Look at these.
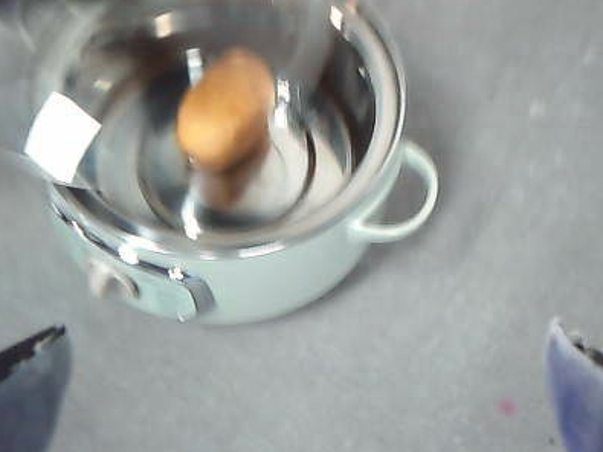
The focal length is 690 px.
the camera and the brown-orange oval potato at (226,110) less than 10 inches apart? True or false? False.
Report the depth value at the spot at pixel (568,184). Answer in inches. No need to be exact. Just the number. 23
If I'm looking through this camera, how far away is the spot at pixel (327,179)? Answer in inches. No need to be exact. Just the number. 21
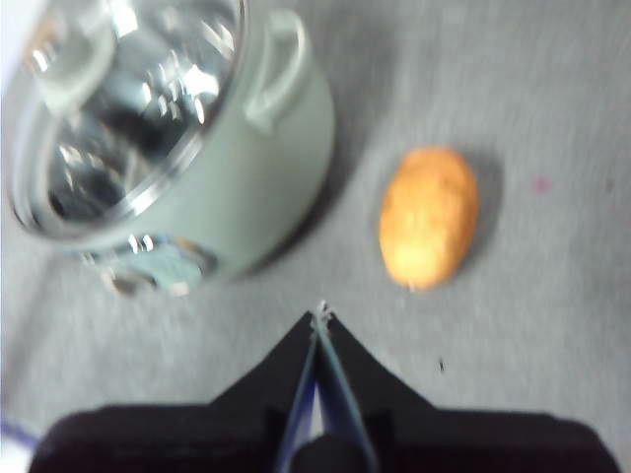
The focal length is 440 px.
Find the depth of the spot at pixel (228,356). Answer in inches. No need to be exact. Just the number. 14
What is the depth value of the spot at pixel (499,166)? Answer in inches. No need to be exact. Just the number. 12
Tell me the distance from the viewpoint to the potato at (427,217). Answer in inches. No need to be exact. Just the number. 10
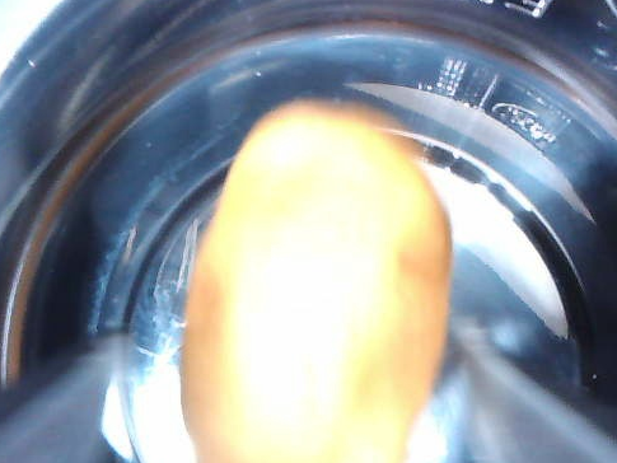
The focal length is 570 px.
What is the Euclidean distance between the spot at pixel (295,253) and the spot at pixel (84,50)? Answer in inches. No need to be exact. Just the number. 3
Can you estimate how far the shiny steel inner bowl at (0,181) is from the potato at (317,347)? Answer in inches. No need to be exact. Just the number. 4
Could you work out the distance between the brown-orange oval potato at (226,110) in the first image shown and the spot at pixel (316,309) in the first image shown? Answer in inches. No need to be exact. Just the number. 7
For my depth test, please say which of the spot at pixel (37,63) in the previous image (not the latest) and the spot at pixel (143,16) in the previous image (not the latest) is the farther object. spot at pixel (143,16) in the previous image (not the latest)
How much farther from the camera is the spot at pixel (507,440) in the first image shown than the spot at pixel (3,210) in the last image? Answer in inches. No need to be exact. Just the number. 14
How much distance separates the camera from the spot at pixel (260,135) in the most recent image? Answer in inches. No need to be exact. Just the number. 4
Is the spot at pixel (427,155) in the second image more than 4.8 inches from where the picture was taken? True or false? True.
